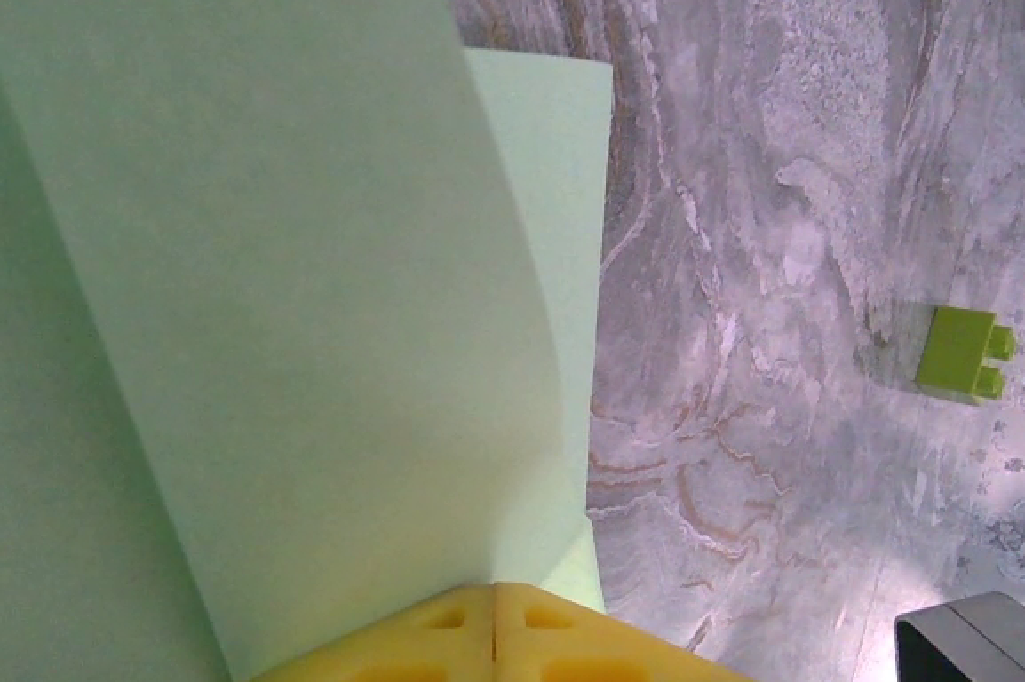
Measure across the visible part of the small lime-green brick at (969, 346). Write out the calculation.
Actual size ~ 3.2 cm
Edges: (956, 392), (980, 311)
Apparent size = sqrt((980 - 956)**2 + (392 - 311)**2) = 84 px
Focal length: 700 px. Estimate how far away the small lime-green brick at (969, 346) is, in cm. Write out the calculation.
Depth = focal length * actual size / apparent size = 700 * 3.2 / 84 = 26.7 cm
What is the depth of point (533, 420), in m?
0.090
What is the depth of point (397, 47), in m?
0.063
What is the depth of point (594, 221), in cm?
9.4
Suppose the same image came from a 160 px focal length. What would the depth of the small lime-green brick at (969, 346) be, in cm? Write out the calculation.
Depth = focal length * actual size / apparent size = 160 * 3.2 / 84 = 6.1 cm
